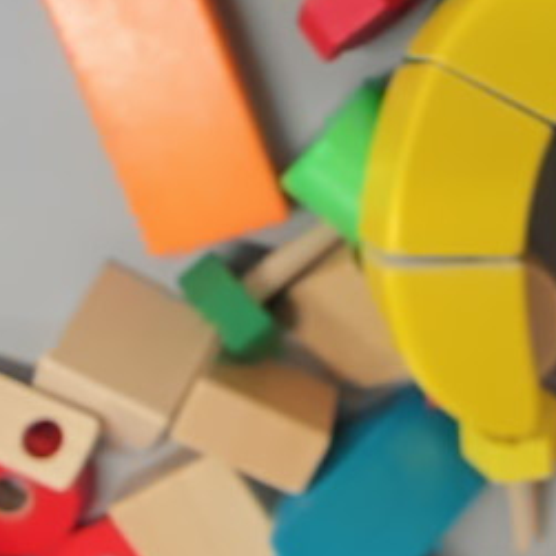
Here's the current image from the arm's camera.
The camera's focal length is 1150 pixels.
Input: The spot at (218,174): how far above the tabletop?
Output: Relative to the tabletop, the height of the spot at (218,174) is 1.9 centimetres.
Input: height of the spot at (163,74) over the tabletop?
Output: Relative to the tabletop, the height of the spot at (163,74) is 2.1 centimetres.
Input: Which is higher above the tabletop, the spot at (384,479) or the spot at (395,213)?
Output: The one that's higher is the spot at (395,213).
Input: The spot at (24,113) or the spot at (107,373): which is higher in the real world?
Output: Of the spot at (24,113) and the spot at (107,373), the spot at (107,373) is higher.
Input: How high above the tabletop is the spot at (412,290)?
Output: Relative to the tabletop, the height of the spot at (412,290) is 7.5 centimetres.
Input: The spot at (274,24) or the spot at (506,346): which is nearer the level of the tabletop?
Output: The one that's lower is the spot at (274,24).
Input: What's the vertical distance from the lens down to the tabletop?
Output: The camera is 35.8 centimetres above the tabletop.
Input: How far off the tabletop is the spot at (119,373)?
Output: Measured up from the tabletop, the spot at (119,373) is at 2.3 centimetres.
